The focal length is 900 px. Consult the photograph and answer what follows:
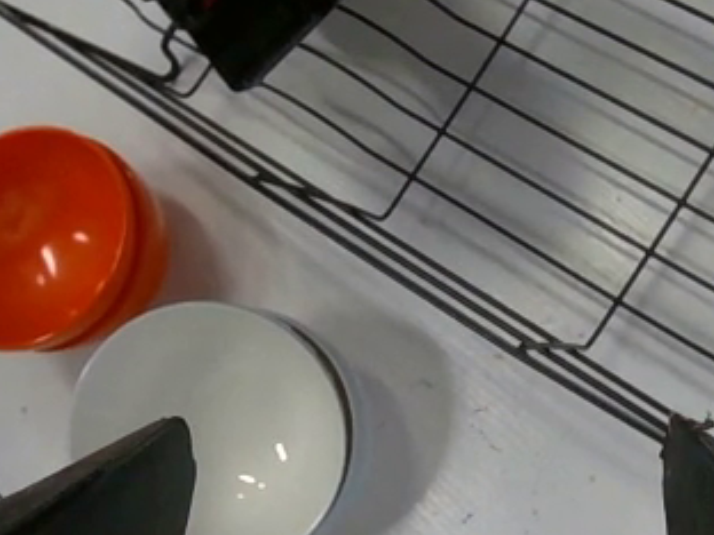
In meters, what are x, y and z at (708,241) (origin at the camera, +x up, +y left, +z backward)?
(0.012, -0.161, -0.401)

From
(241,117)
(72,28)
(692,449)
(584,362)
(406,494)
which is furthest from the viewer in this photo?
(72,28)

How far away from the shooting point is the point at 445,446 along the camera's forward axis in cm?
43.4

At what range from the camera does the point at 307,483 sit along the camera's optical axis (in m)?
0.419

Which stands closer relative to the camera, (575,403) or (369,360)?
(575,403)

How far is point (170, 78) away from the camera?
52.6 centimetres

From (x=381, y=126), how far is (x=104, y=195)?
0.144 meters

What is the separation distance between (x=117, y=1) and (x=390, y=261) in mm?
234

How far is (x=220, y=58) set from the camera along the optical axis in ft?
1.185

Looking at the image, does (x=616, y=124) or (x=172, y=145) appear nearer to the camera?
(x=616, y=124)

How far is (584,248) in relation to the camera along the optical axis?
0.423 m

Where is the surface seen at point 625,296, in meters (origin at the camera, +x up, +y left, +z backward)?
(-0.013, -0.126, -0.412)

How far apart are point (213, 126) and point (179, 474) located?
1.250 ft

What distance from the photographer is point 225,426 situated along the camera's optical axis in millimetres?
455

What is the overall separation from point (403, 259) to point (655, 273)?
0.123 m

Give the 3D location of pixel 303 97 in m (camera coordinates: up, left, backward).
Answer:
(0.090, 0.028, -0.494)

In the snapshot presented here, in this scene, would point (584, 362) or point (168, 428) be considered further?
point (584, 362)

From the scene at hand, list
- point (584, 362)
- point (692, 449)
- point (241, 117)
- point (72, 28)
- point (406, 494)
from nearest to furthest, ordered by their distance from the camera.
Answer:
1. point (692, 449)
2. point (584, 362)
3. point (406, 494)
4. point (241, 117)
5. point (72, 28)

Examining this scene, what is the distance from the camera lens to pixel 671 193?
1.348 feet

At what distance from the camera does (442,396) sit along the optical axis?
0.438 metres

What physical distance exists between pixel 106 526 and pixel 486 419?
32.8 centimetres

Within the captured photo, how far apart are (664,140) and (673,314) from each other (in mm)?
82

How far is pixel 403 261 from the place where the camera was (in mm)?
452
